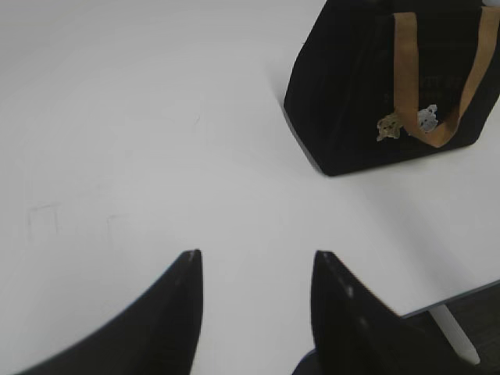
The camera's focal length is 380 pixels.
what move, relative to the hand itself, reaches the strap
121 millimeters to the right, then 78 millimeters up, then 240 millimeters forward
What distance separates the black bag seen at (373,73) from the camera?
340 millimeters
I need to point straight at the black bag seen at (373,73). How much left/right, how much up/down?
104 millimeters to the right, then 39 millimeters up
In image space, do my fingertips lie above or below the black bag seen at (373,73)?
below
